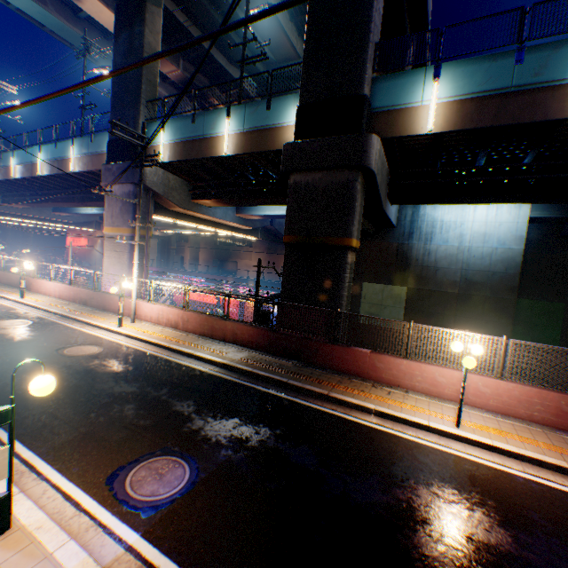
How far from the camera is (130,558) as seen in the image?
12.1 feet

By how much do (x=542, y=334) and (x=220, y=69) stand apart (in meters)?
38.6

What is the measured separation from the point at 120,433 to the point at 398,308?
18.0 meters

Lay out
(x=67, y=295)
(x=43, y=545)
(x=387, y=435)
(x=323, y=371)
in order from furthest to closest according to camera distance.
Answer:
(x=67, y=295)
(x=323, y=371)
(x=387, y=435)
(x=43, y=545)

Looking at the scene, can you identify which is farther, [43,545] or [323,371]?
[323,371]

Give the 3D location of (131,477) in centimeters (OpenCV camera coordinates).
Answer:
(-268, 342, 501)

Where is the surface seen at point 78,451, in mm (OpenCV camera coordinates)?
(-4002, 3258, 5531)

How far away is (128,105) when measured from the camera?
18000 millimetres

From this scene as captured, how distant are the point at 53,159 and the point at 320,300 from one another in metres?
25.9

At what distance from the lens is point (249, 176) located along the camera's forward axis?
1809 centimetres

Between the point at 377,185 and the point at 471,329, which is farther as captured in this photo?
the point at 471,329

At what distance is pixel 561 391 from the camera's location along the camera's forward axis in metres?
7.80

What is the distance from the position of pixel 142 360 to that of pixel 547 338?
75.9 ft

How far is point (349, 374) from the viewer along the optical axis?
10.2 metres

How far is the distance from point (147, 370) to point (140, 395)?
70.7 inches

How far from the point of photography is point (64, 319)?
583 inches

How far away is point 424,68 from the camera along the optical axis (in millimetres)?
11000

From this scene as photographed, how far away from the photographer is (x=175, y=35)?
2747 cm

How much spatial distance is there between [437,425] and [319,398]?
321 cm

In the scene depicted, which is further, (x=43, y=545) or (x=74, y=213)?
(x=74, y=213)

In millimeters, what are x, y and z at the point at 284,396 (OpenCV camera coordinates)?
(14, 3416, 8641)

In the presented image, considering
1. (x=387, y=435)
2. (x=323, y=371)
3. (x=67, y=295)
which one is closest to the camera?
(x=387, y=435)

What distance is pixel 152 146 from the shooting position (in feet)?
59.3
